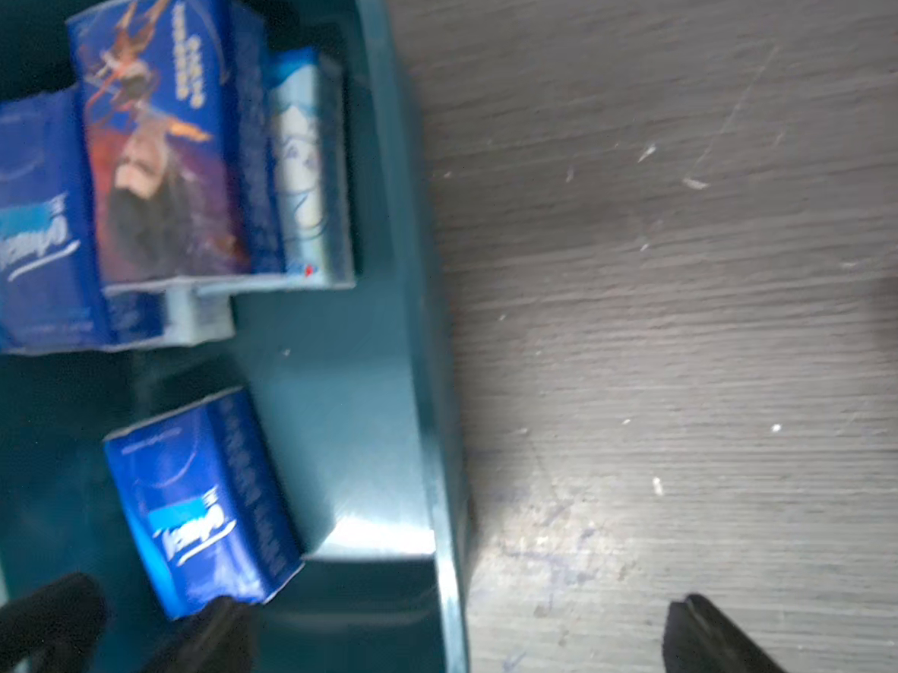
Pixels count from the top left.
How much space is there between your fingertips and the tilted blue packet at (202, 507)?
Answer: Estimated at 13.6 cm.
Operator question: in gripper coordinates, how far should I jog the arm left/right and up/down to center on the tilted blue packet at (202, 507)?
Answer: Shift 9.9 cm left and 5.1 cm down.
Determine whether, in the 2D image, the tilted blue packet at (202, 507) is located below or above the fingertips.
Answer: In the 2D image, the tilted blue packet at (202, 507) is above the fingertips.
